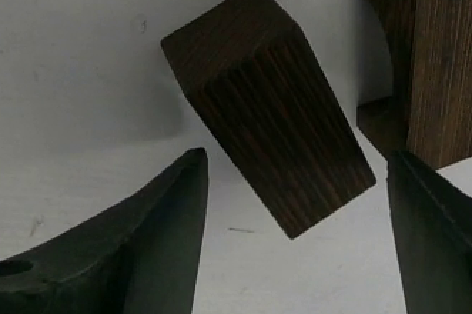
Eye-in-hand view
Give me the side offset to the tilted dark block seen at [271, 107], measured from the fingertips. Tell me briefly. Answer: Looks like 0.7 centimeters to the left.
